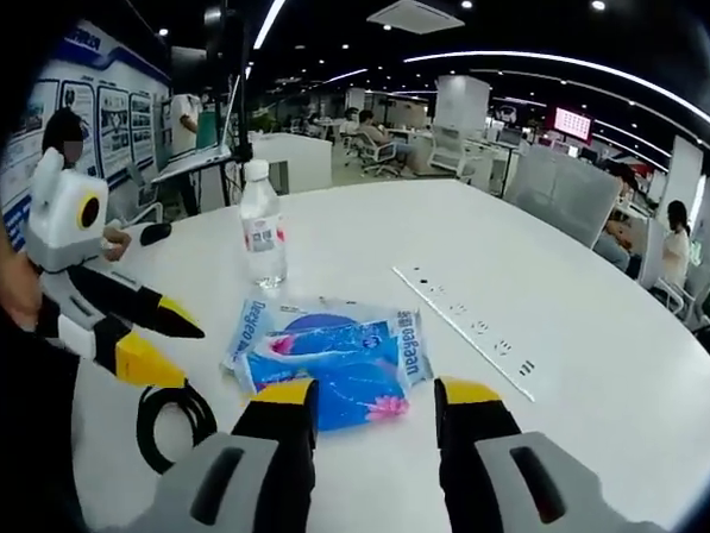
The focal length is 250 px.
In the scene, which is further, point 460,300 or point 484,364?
point 460,300

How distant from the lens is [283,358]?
206mm

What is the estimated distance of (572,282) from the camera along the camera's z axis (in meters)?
0.389

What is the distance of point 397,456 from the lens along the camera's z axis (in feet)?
0.568

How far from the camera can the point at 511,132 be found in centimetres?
268.1

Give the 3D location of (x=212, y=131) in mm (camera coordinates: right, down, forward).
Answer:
(-925, -859, 1251)

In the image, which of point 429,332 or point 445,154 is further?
point 445,154

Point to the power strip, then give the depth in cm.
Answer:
(469, 324), 30.9 cm

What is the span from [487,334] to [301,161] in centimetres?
211.9

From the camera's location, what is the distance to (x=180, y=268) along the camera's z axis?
0.404 m

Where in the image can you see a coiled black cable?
(169, 422)

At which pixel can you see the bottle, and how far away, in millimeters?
(262, 229), 304 millimeters

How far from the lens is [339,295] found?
0.357m

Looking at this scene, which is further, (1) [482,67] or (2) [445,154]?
(1) [482,67]

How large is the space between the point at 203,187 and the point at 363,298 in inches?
76.55

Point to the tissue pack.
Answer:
(326,389)

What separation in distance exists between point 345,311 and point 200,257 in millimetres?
330

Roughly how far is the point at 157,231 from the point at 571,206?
1.272 m

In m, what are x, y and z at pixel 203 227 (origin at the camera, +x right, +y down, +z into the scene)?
(-0.380, -0.097, 0.546)

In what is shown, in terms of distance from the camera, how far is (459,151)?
2493 mm

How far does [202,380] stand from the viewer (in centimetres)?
22.7
